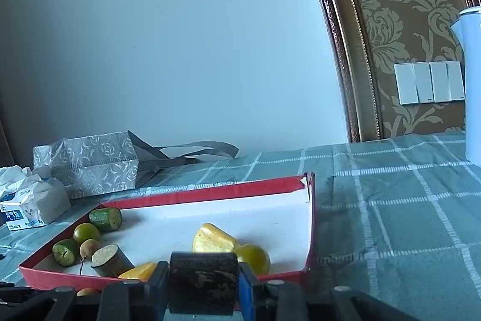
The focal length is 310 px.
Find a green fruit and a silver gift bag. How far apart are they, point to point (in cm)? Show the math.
Green fruit: pixel (85, 231), depth ≈ 38.7 cm
Silver gift bag: pixel (110, 162), depth ≈ 61.0 cm
Offset in the image plane ≈ 11.8 cm
Depth offset = 61.0 - 38.7 = 22.3 cm
Straight-line distance = √(offset in the image plane² + depth offset²) = √(11.8² + 22.3²) = 25.2 cm
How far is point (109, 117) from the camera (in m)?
0.929
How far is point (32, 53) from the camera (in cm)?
94.2
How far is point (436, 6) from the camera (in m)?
0.432
